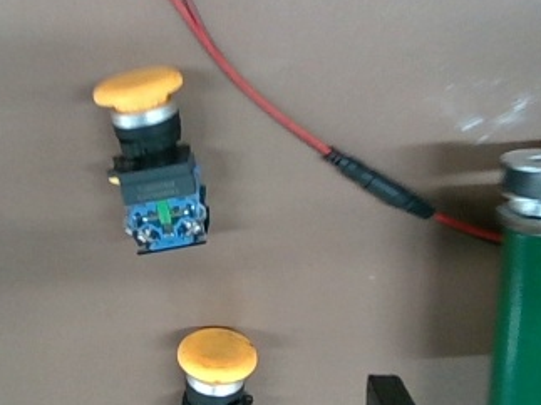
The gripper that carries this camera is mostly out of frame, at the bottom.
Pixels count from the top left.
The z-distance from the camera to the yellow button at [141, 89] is 27 centimeters.
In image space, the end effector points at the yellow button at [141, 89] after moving up.
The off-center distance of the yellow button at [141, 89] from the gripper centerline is 2 centimeters to the left.
